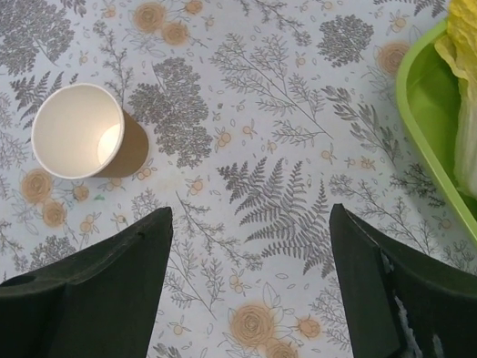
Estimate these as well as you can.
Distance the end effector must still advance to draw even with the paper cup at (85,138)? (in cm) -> 18.7 cm
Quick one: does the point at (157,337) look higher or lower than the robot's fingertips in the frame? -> lower
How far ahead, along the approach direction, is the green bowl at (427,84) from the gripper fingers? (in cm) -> 22.1 cm
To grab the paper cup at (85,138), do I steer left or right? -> left
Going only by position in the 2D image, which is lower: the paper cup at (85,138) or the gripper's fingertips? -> the gripper's fingertips
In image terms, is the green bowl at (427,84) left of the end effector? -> no
